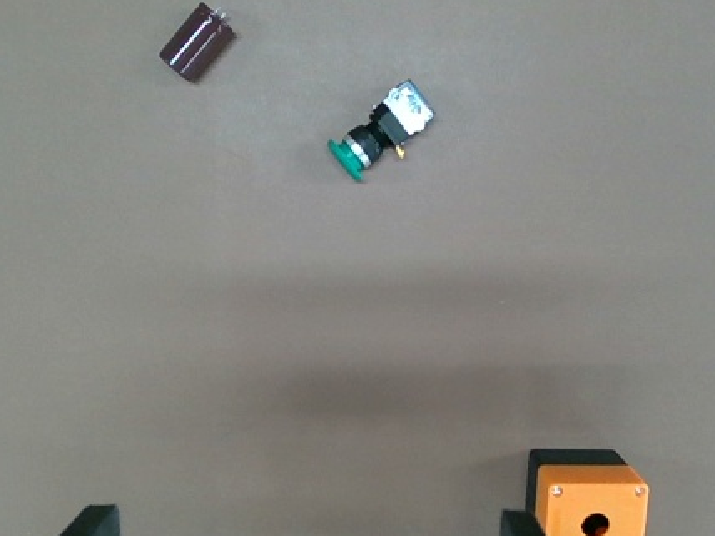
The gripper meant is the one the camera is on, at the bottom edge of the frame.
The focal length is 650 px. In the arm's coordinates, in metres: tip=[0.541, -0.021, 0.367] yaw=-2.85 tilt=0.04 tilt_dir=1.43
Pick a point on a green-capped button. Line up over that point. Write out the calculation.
Green-capped button: pixel (376, 139)
Spot straight below the gripper: (349, 290)
Offset right in the image ~ 0.023 m
Offset up in the image ~ 0.119 m
Image right, in the arm's axes = (cos(yaw), sin(yaw)) = (cos(-2.85), sin(-2.85)) = (-0.958, -0.287)
Image up, in the arm's axes = (-sin(yaw), cos(yaw)) = (0.287, -0.958)
Move = offset right * image right + offset up * image up = 0.023 * (-0.958, -0.287) + 0.119 * (0.287, -0.958) = (0.012, -0.121) m
Goal = tip + move = (0.541, -0.021) + (0.012, -0.121) = (0.553, -0.142) m
Length of the move = sqrt(0.012**2 + (-0.121)**2) = 0.122 m
Lined up before the move (within 0.02 m)? 0.122 >= 0.02, so no
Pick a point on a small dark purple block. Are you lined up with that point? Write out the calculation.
Small dark purple block: pixel (199, 39)
Spot straight below the gripper: (349, 290)
Offset right in the image ~ -0.106 m
Offset up in the image ~ 0.193 m
Image right, in the arm's axes = (cos(yaw), sin(yaw)) = (cos(-2.85), sin(-2.85)) = (-0.958, -0.287)
Image up, in the arm's axes = (-sin(yaw), cos(yaw)) = (0.287, -0.958)
Move = offset right * image right + offset up * image up = -0.106 * (-0.958, -0.287) + 0.193 * (0.287, -0.958) = (0.157, -0.154) m
Goal = tip + move = (0.541, -0.021) + (0.157, -0.154) = (0.698, -0.175) m
Length of the move = sqrt(0.157**2 + (-0.154)**2) = 0.220 m
Lined up (within 0.02 m)? 0.220 >= 0.02, so no
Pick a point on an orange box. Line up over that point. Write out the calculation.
Orange box: pixel (590, 513)
Spot straight below the gripper: (349, 290)
Offset right in the image ~ 0.186 m
Offset up in the image ~ -0.170 m
Image right, in the arm's axes = (cos(yaw), sin(yaw)) = (cos(-2.85), sin(-2.85)) = (-0.958, -0.287)
Image up, in the arm's axes = (-sin(yaw), cos(yaw)) = (0.287, -0.958)
Move = offset right * image right + offset up * image up = 0.186 * (-0.958, -0.287) + (-0.170) * (0.287, -0.958) = (-0.227, 0.109) m
Goal = tip + move = (0.541, -0.021) + (-0.227, 0.109) = (0.314, 0.088) m
Length of the move = sqrt((-0.227)**2 + 0.109**2) = 0.252 m
Lined up before the move (within 0.02 m)? 0.252 >= 0.02, so no
